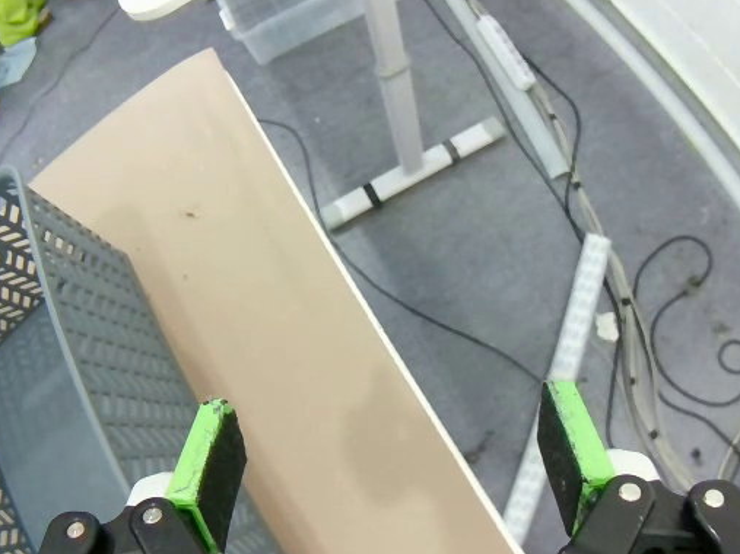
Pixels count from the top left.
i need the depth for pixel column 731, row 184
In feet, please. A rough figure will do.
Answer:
4 feet
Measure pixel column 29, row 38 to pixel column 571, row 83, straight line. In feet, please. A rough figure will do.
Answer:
7 feet
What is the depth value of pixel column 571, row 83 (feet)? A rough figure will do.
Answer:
4 feet
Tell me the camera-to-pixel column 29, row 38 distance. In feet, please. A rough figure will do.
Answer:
6 feet
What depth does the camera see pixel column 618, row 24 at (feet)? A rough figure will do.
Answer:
4 feet
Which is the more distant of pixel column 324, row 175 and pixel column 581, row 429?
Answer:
Pixel column 324, row 175
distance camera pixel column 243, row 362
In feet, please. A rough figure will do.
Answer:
1 foot
